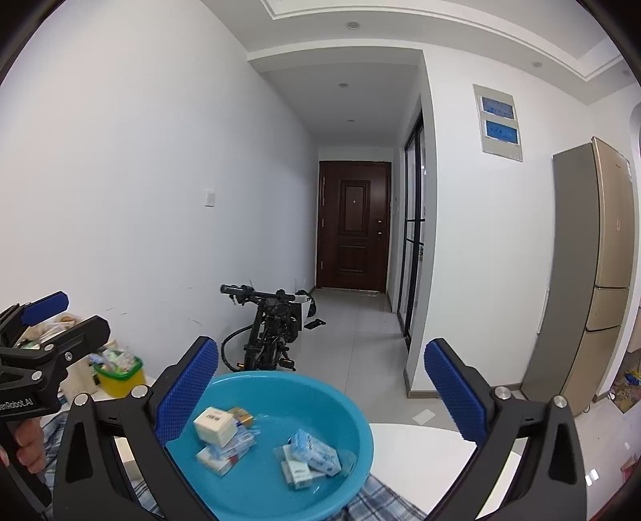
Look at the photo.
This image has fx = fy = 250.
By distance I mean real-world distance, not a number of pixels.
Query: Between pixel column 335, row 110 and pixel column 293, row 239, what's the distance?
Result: Around 1610 millimeters.
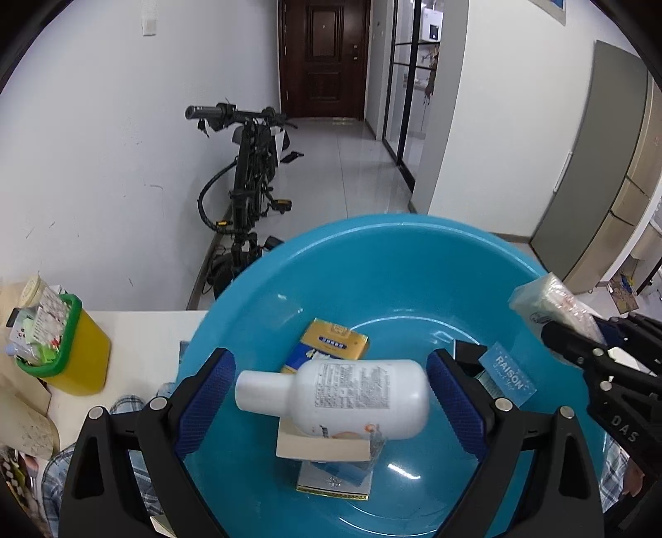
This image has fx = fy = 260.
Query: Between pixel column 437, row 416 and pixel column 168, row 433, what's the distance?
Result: Around 220 millimeters.
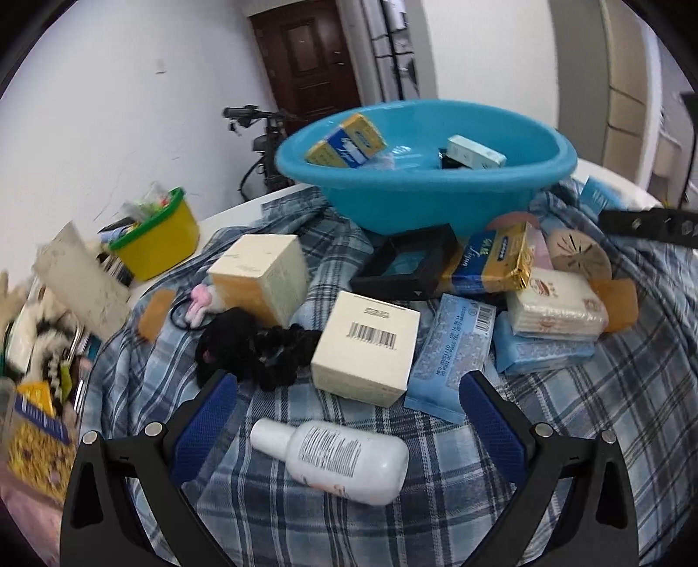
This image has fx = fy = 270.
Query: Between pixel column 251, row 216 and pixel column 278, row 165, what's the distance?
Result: Around 166 millimeters.
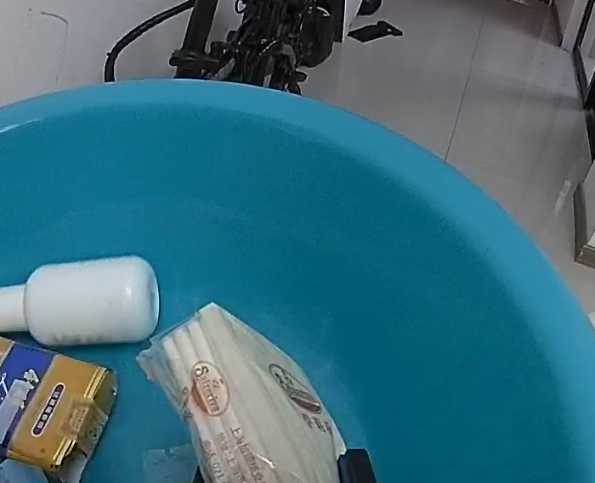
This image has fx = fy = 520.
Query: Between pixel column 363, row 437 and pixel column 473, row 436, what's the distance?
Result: Around 60 millimeters.
